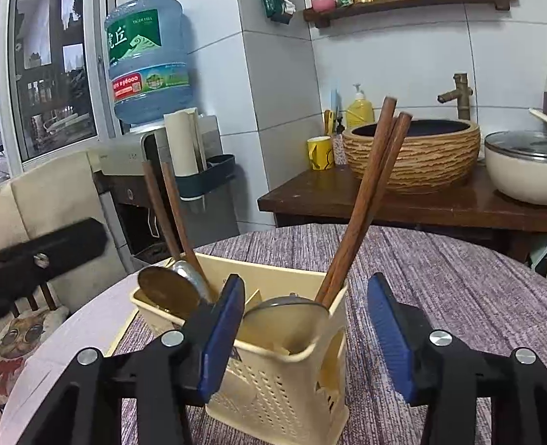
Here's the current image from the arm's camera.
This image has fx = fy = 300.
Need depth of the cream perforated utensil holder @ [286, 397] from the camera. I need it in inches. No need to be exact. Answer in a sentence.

In this image, the depth of the cream perforated utensil holder @ [286, 397] is roughly 6 inches.

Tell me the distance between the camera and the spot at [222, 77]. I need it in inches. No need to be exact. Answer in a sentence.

The depth of the spot at [222, 77] is 33 inches.

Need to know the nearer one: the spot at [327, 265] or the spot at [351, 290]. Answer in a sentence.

Checking the spot at [327, 265] against the spot at [351, 290], the one with less depth is the spot at [351, 290].

